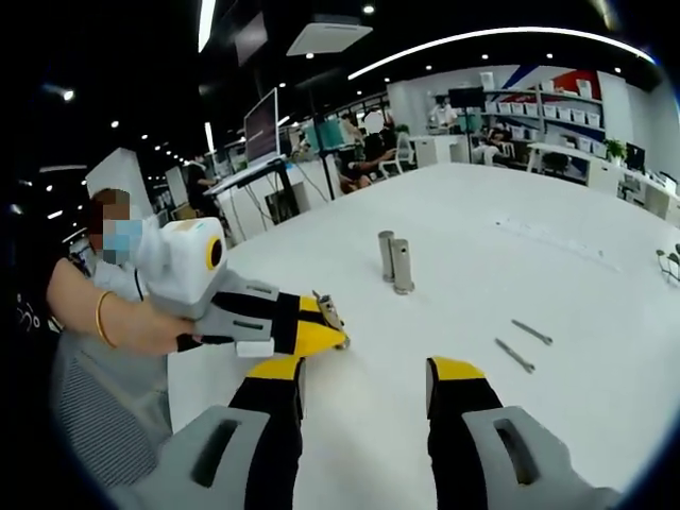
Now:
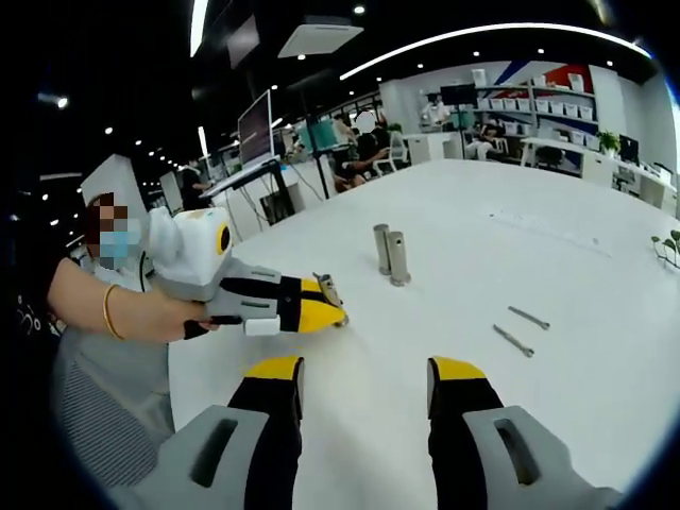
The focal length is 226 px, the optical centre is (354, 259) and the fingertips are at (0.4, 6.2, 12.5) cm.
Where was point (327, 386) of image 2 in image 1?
[328, 407]
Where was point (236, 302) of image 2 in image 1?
[228, 321]
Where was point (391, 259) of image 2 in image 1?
[395, 267]
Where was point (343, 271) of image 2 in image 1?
[346, 276]
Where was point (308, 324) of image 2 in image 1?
[305, 347]
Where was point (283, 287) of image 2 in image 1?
[280, 305]
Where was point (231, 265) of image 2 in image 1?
[225, 278]
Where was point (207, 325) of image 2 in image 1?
[200, 340]
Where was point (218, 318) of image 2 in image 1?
[209, 337]
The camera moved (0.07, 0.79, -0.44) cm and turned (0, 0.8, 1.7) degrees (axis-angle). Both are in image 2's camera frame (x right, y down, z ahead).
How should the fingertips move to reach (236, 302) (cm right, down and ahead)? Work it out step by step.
In image 1: (228, 321)
Lens distortion: too large to triangulate
Depth ≈ 17.0 cm
Right of the camera ≈ -10.0 cm
Down from the camera ≈ 3.7 cm
Offset = (right, down, depth) − fingertips = (-10.0, 3.7, 17.0) − (0.4, 6.2, 12.5) = (-10.4, -2.5, 4.5) cm
Would the fingertips close on that exact spot? no
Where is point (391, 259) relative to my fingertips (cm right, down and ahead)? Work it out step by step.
In image 1: (395, 267)
Lens distortion: small
With the camera's turn undone = (395, 267) rotated by (0, -0.8, -1.7) degrees = (392, 266)
Parallax in y = 266 − 259 = 7 px, too small to triangulate
Depth ≈ 25.9 cm
Right of the camera = (x − centre x) × depth / focal length = (391 − 354) × 25.9 / 226 = 4.2 cm
Down from the camera = (y − centre y) × depth / focal length = (259 − 259) × 25.9 / 226 = 0.0 cm
Offset = (right, down, depth) − fingertips = (4.2, 0.0, 25.9) − (0.4, 6.2, 12.5) = (3.8, -6.2, 13.4) cm
Would the fingertips close on that exact spot? no
